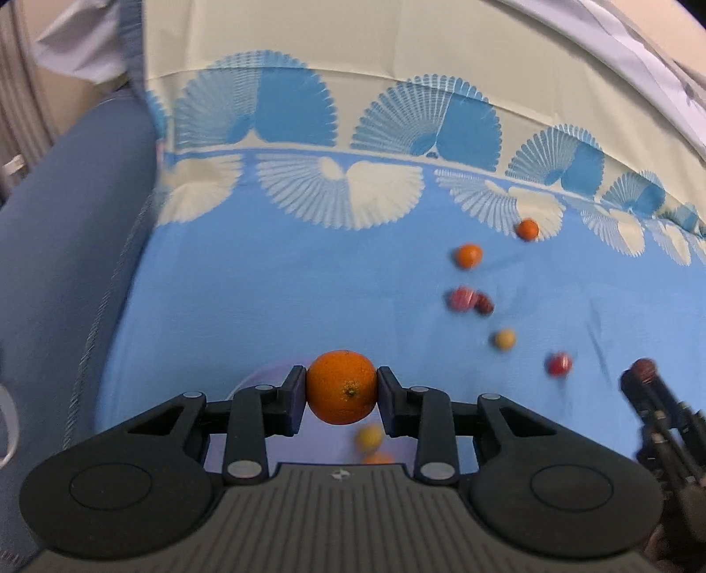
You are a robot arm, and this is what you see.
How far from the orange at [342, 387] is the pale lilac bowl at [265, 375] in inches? Approx. 7.6 inches
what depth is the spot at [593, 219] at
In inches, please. Approx. 20.7 inches
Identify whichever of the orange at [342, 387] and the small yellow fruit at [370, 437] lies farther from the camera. The small yellow fruit
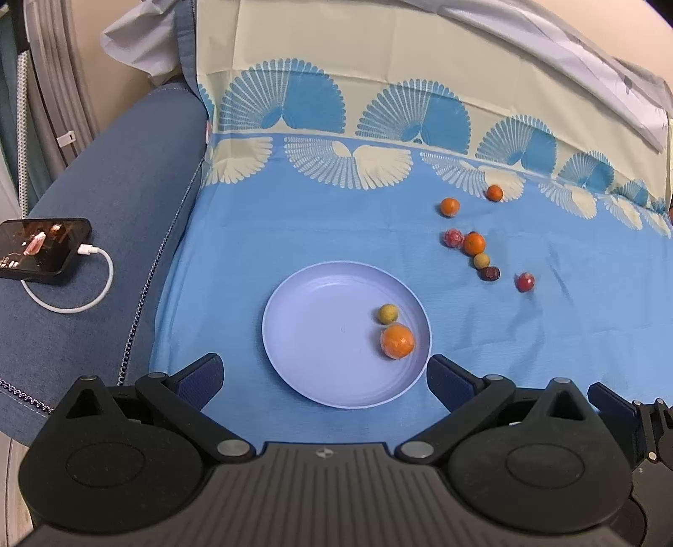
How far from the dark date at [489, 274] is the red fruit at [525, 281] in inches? Approx. 2.6 inches
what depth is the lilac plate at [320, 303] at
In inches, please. Approx. 15.5 inches
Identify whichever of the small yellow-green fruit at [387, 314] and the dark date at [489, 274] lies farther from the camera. The dark date
